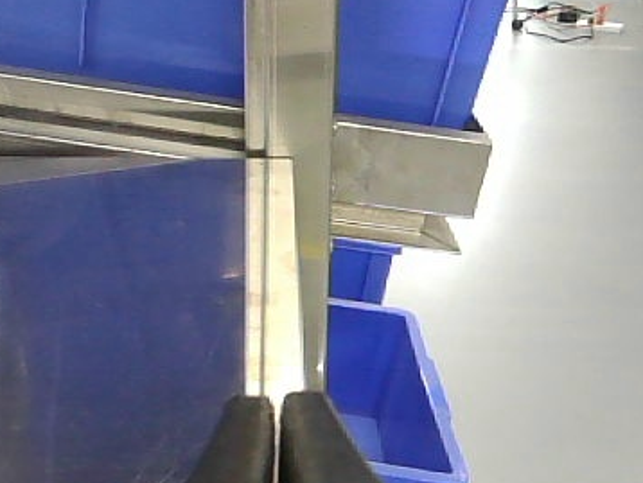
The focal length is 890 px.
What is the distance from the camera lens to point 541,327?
6.443 feet

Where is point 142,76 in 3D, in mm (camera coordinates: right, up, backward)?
(-144, 134, -712)

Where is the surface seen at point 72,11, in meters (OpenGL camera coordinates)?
(-0.194, 0.180, -0.687)

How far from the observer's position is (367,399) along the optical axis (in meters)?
1.291

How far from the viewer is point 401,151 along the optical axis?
712 mm

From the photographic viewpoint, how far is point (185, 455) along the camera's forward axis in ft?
1.133

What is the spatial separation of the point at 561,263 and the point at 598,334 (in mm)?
333

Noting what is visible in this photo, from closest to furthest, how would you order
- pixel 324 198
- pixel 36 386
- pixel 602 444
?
pixel 36 386 → pixel 324 198 → pixel 602 444

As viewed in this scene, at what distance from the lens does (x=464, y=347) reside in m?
1.882

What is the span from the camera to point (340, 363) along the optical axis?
1.277 meters

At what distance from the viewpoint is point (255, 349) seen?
41.8 centimetres

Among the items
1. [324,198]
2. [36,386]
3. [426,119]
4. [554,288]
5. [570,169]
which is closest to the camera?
[36,386]

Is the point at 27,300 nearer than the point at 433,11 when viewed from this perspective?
Yes

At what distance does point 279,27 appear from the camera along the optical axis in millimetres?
609

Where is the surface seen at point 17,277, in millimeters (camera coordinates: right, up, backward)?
(-162, -19, -468)

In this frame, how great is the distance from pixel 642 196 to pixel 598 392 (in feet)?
3.417

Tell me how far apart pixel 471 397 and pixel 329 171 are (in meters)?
1.161

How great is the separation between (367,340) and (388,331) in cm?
3.3

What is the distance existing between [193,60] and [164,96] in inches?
1.97

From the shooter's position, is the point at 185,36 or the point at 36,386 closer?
the point at 36,386

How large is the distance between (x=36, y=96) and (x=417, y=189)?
30.8 cm

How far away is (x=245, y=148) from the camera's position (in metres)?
0.649

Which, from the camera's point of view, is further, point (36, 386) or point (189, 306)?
point (189, 306)
